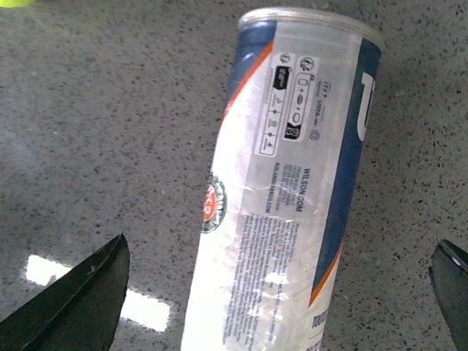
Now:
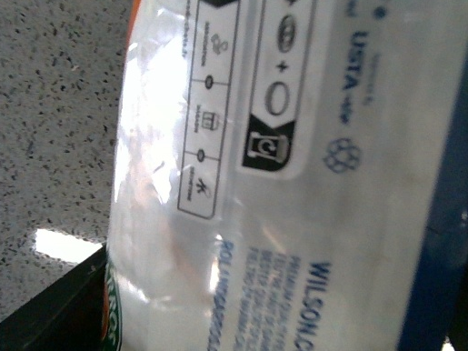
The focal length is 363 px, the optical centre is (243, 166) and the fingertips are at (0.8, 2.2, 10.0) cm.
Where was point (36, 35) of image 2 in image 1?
[166, 84]
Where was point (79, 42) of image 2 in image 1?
[191, 90]
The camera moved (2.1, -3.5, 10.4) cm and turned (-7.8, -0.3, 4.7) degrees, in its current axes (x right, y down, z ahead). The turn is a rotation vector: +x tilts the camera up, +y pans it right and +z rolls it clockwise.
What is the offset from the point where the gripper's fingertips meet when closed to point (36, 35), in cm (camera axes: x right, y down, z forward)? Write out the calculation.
Same point in image 1: (166, 84)
Lens distortion: small
With the camera's turn undone = (166, 84) rotated by (7.8, 0.3, -4.7) degrees = (156, 37)
Shift in x = 156 - 36 = 120 px
Pixels from centre = 156 - 243 = -87 px
Depth = (focal length * move right - pixels from centre * move ahead) / shift = (363 * 2.1 - (-87) * 10.4) / 120 = (762.3 - (-904.8)) / 120 = 1667.1 / 120 = 13.9 cm
Right of the camera = (x - centre x) * depth / focal length = (36 - 243) * 13.9 / 363 = -7.9 cm
Down from the camera = (y - centre y) * depth / focal length = (35 - 166) * 13.9 / 363 = -5.0 cm
From the fingertips = (right, down, depth) - fingertips = (-7.9, -5.0, 13.9) - (0.8, 2.2, 10.0) = (-8.7, -7.2, 3.9) cm
If I closed now, would that point be between the fingertips? no
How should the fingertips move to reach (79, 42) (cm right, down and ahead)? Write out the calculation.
Same point in image 1: (191, 90)
Lens distortion: small
With the camera's turn undone = (191, 90) rotated by (7.8, 0.3, -4.7) degrees = (183, 41)
Shift in x = 183 - 79 = 104 px
Pixels from centre = 183 - 243 = -60 px
Depth = (focal length * move right - pixels from centre * move ahead) / shift = (363 * 2.1 - (-60) * 10.4) / 104 = (762.3 - (-624)) / 104 = 1386.3 / 104 = 13.3 cm
Right of the camera = (x - centre x) * depth / focal length = (79 - 243) * 13.3 / 363 = -6.0 cm
Down from the camera = (y - centre y) * depth / focal length = (42 - 166) * 13.3 / 363 = -4.5 cm
From the fingertips = (right, down, depth) - fingertips = (-6.0, -4.5, 13.3) - (0.8, 2.2, 10.0) = (-6.8, -6.7, 3.3) cm
If I closed now, would that point be between the fingertips? no
